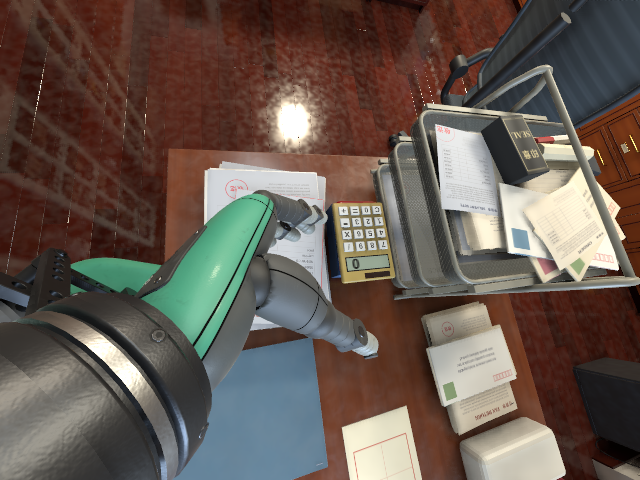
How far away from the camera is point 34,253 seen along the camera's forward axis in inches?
38.57

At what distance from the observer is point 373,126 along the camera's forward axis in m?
1.591

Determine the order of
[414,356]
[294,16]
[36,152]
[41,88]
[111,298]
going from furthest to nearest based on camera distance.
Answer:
1. [294,16]
2. [41,88]
3. [36,152]
4. [414,356]
5. [111,298]

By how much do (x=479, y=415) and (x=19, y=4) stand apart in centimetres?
260.8

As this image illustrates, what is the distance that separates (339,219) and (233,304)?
36.0 cm

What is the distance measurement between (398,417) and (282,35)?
2138mm

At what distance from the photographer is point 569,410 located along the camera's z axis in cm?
141.1

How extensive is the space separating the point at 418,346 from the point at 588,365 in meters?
1.876

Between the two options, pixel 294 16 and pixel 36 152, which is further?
pixel 294 16

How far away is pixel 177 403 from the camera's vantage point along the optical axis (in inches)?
2.16

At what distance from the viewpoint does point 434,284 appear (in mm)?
386

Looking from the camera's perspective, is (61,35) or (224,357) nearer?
(224,357)

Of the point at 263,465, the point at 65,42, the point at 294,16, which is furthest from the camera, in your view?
the point at 294,16

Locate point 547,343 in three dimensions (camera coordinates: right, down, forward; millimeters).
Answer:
(1469, 668, 1493)

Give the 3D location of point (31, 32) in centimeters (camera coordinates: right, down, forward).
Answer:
(-149.6, -107.6, 120.0)

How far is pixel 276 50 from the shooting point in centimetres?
155.2

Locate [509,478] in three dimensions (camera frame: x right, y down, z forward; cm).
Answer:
(34.4, 43.3, 42.0)

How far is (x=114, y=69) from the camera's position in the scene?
1.256m

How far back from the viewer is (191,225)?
17.94 inches

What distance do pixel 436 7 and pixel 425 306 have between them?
2.886 m

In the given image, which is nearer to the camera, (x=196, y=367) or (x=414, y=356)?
(x=196, y=367)

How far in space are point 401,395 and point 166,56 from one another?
1.955 m

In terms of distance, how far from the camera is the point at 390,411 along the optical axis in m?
0.457
